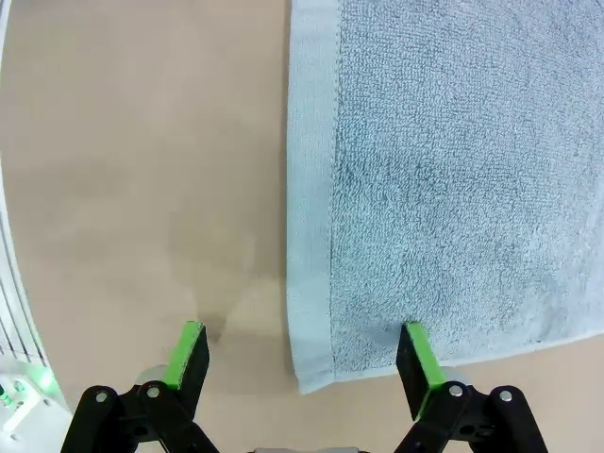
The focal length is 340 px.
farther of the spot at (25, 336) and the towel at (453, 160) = spot at (25, 336)
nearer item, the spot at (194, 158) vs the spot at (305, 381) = spot at (194, 158)
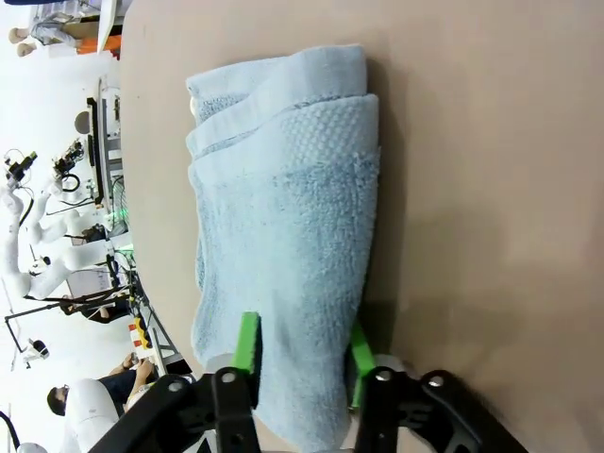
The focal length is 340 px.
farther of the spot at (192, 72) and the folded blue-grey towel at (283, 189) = spot at (192, 72)
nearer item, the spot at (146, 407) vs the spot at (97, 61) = spot at (146, 407)
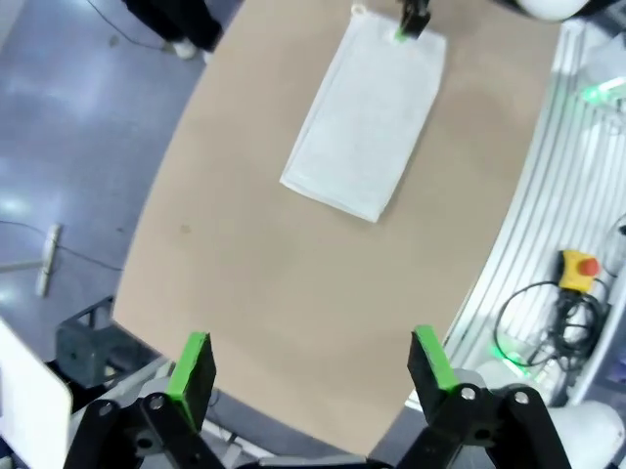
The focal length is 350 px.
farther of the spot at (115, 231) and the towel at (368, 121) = spot at (115, 231)
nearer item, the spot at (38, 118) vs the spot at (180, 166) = spot at (180, 166)
